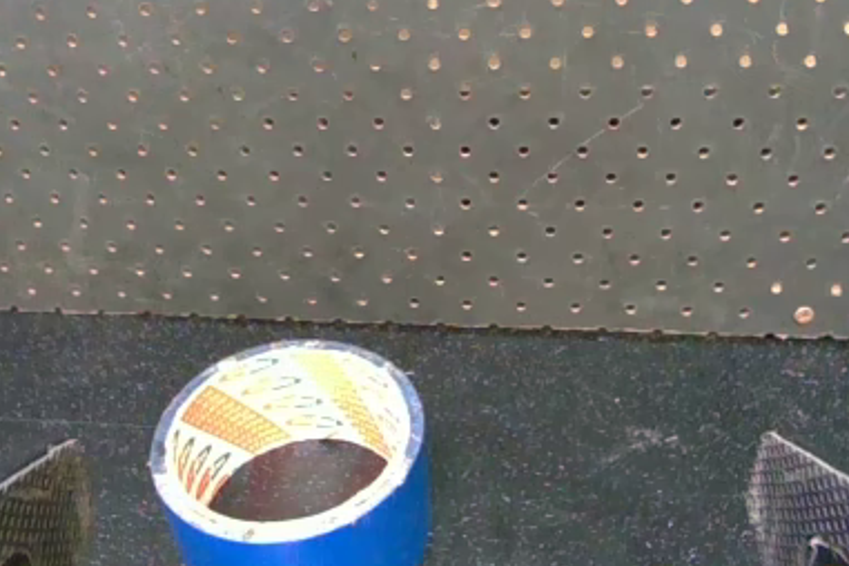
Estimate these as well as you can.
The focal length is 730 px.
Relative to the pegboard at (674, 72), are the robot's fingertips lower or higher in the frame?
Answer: lower
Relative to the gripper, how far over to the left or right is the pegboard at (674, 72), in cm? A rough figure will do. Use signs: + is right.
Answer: +10
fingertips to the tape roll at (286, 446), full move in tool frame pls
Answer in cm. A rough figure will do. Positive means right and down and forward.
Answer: (-6, +15, +15)
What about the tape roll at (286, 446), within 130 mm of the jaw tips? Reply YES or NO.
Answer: NO
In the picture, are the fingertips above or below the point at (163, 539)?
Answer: above
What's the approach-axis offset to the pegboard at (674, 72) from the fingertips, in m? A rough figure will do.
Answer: 0.23
